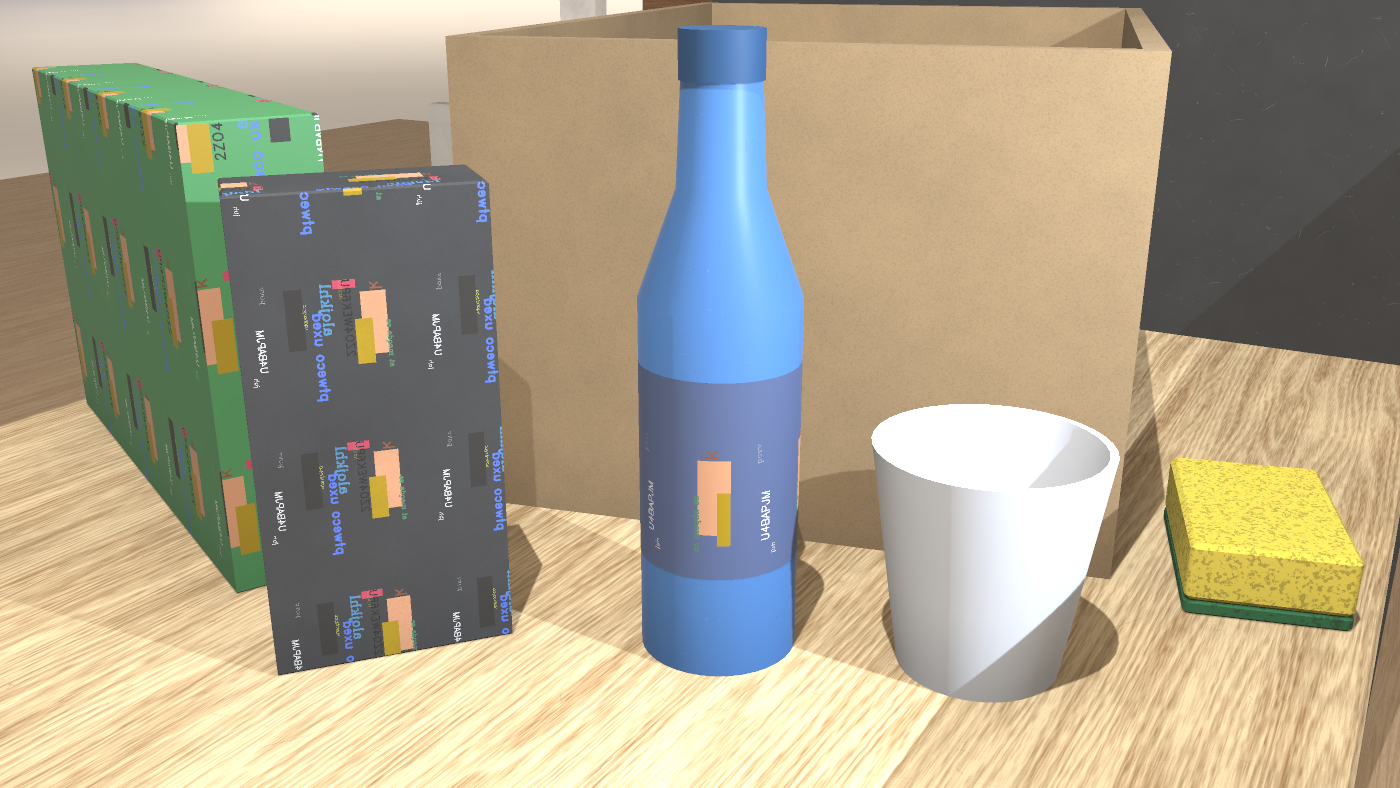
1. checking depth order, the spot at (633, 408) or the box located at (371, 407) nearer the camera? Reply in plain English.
Closer: the box located at (371, 407)
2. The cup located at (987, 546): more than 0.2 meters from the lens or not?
Yes.
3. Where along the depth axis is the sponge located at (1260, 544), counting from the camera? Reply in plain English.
Depth: 0.514 meters.
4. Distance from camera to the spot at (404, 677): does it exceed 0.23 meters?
Yes.
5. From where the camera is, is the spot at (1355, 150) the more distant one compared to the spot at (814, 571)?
Yes.
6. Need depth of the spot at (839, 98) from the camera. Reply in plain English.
The spot at (839, 98) sits about 0.521 meters away.
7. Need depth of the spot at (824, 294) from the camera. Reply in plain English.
Depth: 0.549 meters.
